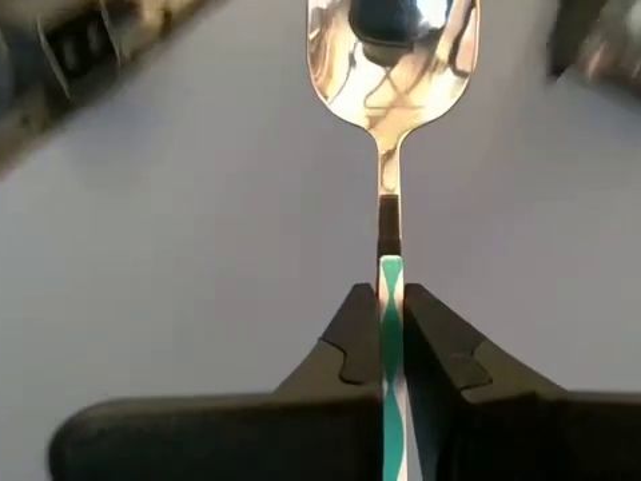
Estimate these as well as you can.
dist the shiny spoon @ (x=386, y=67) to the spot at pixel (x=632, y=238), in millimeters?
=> 241 mm
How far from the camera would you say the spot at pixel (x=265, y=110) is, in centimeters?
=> 28.7 cm
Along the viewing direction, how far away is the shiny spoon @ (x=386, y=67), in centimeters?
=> 11.8 cm
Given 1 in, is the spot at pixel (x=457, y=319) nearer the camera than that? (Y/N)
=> N
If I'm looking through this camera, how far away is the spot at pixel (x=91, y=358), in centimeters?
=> 19.7 cm
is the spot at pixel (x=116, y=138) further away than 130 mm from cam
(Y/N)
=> Y
